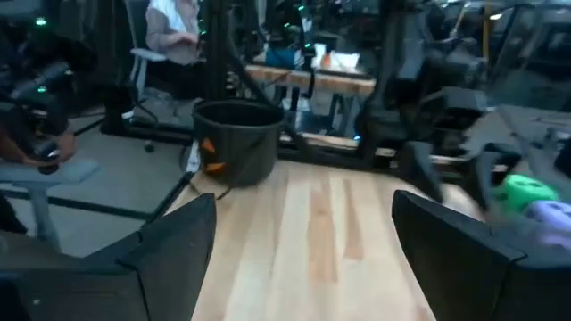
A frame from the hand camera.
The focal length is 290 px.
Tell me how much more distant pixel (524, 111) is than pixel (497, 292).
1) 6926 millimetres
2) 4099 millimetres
2
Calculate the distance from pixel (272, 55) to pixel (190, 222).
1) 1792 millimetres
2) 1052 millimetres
1
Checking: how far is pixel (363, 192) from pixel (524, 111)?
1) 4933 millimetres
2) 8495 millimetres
1
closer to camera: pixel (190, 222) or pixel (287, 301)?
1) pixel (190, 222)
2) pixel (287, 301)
1
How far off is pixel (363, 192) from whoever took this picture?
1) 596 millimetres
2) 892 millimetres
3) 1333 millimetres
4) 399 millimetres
1
